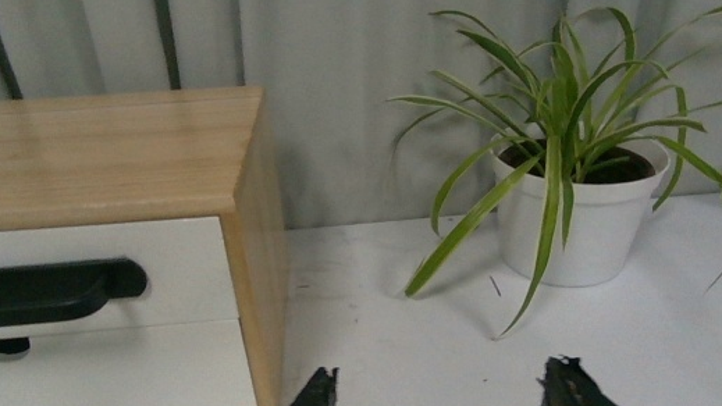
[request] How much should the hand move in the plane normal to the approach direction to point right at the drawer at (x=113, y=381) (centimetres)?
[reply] left by 19 cm / down by 21 cm
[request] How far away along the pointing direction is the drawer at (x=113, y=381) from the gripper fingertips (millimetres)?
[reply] about 221 mm
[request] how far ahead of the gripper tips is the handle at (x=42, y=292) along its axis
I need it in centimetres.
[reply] about 19 cm
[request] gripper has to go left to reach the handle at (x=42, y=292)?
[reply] yes
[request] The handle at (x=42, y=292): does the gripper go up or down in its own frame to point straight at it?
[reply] down
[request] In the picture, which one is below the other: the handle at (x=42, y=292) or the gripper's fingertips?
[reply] the gripper's fingertips
